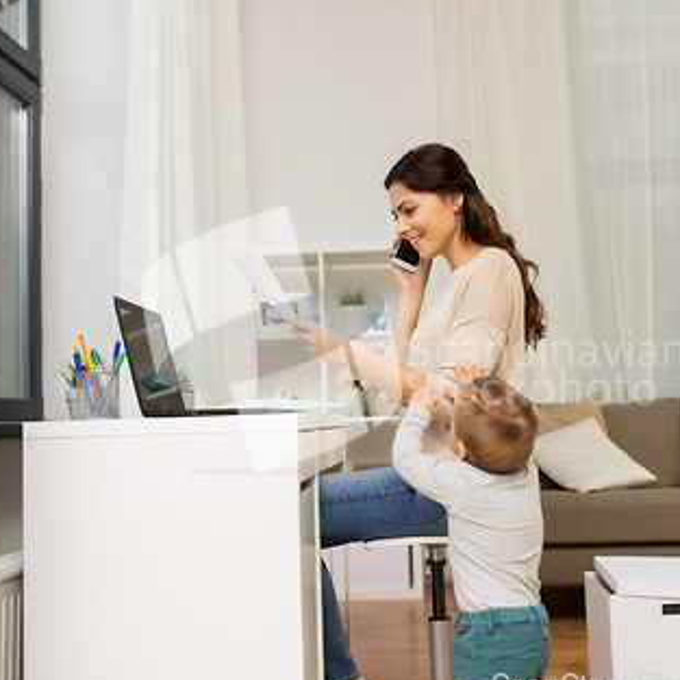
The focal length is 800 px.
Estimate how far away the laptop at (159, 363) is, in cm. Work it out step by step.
Edge pixels: (116, 296), (246, 411)
Actual size ≈ 32.5 cm
Size in the image = sqrt((246 - 116)^2 + (411 - 296)^2) = 174 px
Distance from the camera = focal length * actual size / size in the image = 800 * 32.5 / 174 = 149.4 cm
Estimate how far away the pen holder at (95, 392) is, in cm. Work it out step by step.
Edge pixels: (97, 371), (97, 417)
Actual size ≈ 8.7 cm
Size in the image = 417 - 371 = 46 px
Distance from the camera = focal length * actual size / size in the image = 800 * 8.7 / 46 = 151.3 cm
